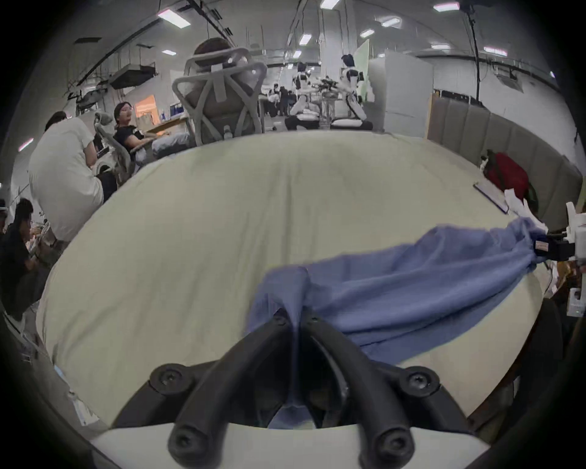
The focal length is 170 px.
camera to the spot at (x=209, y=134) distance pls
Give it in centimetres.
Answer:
Roughly 88.1 centimetres from the viewpoint.
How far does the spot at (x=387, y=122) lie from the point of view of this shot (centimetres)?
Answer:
That's 233.9 centimetres.
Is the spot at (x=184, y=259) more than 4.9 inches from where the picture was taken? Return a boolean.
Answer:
True
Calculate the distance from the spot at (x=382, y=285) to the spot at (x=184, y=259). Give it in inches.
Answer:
It comes to 9.8 inches.
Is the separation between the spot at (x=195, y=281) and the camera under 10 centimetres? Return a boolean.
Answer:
False
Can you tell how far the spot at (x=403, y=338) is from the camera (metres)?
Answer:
I'd say 0.123 metres.
